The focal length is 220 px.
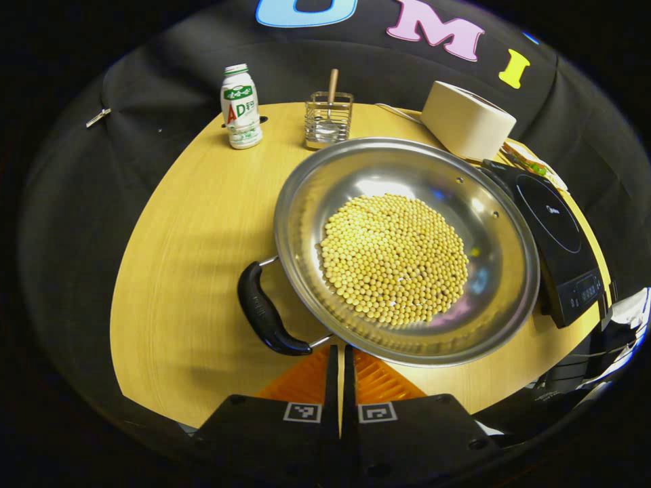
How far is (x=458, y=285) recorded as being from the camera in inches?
7.92

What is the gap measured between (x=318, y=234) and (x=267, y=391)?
168mm

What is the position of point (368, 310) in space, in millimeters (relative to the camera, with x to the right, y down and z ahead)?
(38, 67, 186)

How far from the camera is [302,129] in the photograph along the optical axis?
0.408 meters

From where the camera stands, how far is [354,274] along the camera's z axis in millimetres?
204

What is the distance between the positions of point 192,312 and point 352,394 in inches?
7.38

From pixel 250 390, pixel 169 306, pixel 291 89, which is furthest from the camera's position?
pixel 291 89

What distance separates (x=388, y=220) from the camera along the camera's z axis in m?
0.240

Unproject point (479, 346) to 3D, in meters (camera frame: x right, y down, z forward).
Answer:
(0.120, 0.093, 0.124)

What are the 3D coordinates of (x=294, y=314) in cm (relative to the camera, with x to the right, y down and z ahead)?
(-3.0, 7.6, 19.8)

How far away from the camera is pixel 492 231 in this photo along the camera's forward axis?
214 millimetres

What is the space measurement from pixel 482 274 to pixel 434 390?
0.157 meters

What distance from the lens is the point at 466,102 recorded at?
0.266 m

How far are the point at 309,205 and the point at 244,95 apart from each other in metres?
0.266

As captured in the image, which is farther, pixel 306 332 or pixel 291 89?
pixel 291 89

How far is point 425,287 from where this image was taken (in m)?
0.200

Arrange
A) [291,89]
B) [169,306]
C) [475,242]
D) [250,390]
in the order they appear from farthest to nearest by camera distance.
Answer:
[291,89], [475,242], [169,306], [250,390]

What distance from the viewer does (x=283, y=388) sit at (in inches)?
3.36

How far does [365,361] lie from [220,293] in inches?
6.40

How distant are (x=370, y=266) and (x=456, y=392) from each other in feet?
0.615

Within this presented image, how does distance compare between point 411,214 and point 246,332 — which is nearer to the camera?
point 246,332

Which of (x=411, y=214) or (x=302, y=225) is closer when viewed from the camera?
(x=302, y=225)

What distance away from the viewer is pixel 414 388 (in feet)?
0.257
